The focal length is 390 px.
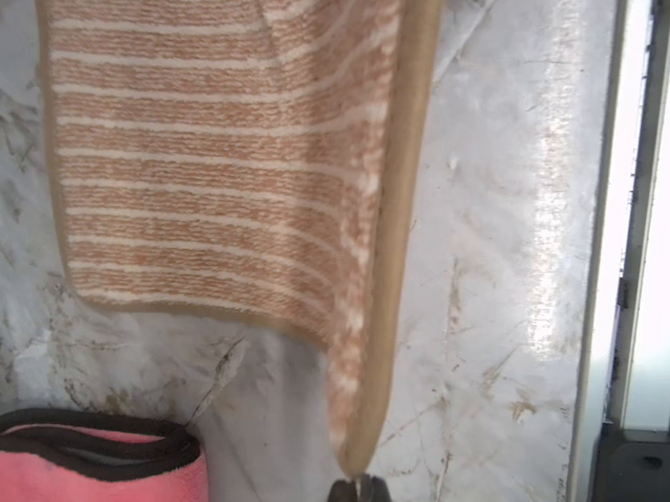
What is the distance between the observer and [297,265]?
183mm

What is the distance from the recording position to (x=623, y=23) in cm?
15.4

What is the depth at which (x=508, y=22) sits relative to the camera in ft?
0.531

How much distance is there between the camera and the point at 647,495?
16.1 centimetres

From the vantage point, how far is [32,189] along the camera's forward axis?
21.2cm

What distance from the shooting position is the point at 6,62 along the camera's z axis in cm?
20.6

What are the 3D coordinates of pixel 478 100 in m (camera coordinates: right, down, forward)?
(0.063, -0.061, 0.167)

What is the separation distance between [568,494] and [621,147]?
0.513 feet

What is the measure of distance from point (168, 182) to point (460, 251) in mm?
141

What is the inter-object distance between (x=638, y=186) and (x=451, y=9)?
0.349 feet

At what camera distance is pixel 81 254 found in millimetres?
209

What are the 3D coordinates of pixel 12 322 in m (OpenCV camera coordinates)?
(-0.176, 0.038, 0.225)

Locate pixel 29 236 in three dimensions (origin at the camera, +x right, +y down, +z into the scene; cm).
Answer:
(-15.8, -0.7, 21.6)

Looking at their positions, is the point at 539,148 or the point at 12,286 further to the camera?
the point at 12,286

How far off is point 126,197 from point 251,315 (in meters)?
0.080

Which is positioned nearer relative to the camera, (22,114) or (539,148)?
(539,148)

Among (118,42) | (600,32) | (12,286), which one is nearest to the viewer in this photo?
(600,32)

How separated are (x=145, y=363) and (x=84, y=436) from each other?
0.044m

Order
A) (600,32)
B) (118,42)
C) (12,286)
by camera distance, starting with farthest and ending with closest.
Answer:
(12,286) > (118,42) > (600,32)

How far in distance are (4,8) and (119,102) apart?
0.072 m

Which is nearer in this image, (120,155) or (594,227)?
(594,227)

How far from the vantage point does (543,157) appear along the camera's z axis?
16.5 cm

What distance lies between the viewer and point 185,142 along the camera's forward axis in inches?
7.44
